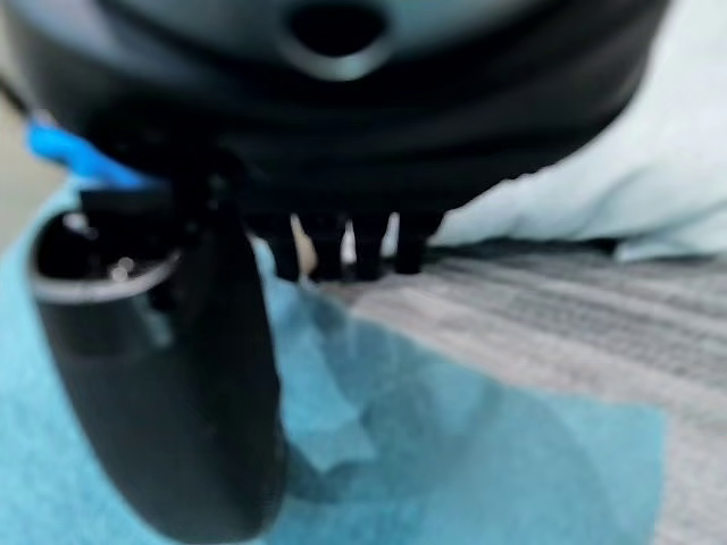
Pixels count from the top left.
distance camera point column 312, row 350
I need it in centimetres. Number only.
14.5
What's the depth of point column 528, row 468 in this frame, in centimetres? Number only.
13.4
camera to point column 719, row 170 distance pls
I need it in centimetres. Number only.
22.0
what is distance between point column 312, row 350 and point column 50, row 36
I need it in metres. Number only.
0.120
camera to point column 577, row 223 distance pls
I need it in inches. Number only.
11.3
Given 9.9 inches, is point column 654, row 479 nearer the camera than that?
Yes.
